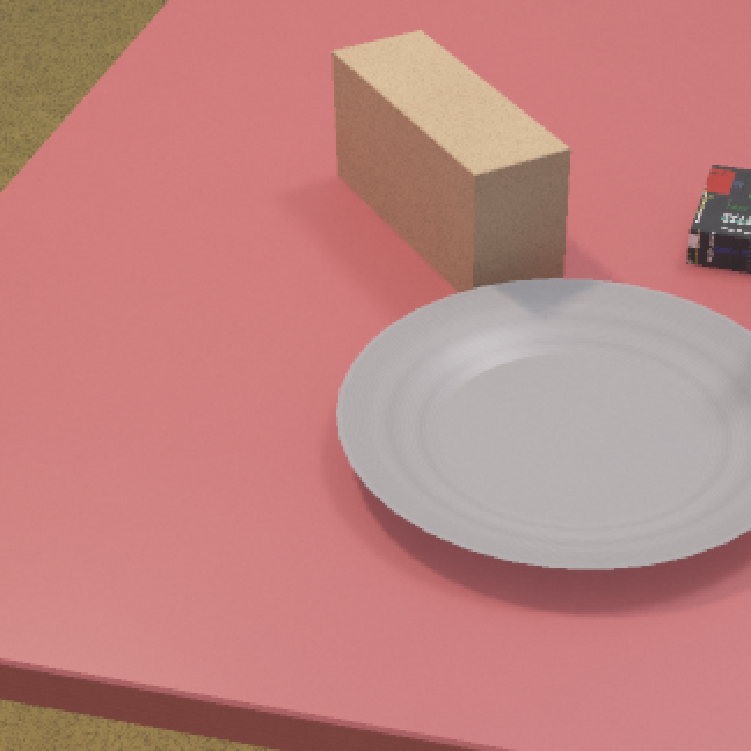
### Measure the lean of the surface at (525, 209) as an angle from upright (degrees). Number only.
0

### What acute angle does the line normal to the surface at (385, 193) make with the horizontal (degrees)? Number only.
0

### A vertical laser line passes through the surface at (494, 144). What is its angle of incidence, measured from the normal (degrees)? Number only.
0

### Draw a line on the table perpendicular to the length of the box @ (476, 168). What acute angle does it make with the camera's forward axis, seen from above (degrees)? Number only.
62

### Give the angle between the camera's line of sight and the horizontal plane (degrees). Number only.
36

